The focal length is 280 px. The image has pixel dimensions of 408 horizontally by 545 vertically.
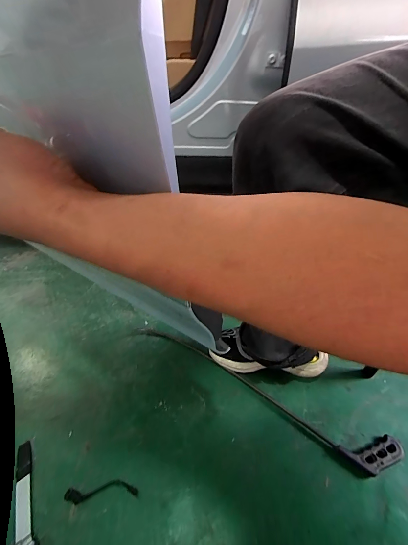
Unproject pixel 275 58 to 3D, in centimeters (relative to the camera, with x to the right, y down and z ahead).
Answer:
(16.9, -50.9, 65.5)

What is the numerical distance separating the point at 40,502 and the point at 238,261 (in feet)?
2.01

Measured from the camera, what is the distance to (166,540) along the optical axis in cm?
45.9

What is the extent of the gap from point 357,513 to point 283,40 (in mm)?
994

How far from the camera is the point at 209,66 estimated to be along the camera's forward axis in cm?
73.2

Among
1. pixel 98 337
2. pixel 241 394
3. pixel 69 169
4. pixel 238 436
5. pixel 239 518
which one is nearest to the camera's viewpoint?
pixel 69 169

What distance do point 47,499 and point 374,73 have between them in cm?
78.9

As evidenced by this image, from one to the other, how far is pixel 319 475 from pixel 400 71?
0.68m

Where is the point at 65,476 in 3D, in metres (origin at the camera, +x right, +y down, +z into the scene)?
(-0.259, 0.381, 0.517)

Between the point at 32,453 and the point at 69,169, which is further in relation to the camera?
the point at 32,453

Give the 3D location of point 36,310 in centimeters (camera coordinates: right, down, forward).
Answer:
(-51.4, 11.8, 84.6)

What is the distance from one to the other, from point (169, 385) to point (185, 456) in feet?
0.51

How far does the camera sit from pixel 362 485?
552 mm

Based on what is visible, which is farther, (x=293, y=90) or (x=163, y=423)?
(x=163, y=423)

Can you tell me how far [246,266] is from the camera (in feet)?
0.48

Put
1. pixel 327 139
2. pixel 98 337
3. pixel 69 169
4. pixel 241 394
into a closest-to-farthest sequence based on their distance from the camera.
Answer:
pixel 69 169 → pixel 327 139 → pixel 241 394 → pixel 98 337

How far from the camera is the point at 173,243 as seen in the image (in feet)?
0.51

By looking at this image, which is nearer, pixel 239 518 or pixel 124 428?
pixel 239 518

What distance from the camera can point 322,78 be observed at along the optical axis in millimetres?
308

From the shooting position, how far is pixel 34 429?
57.8cm

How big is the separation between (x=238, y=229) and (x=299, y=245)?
0.03 m

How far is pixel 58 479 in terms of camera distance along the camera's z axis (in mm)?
512

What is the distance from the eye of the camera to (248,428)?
23.38 inches
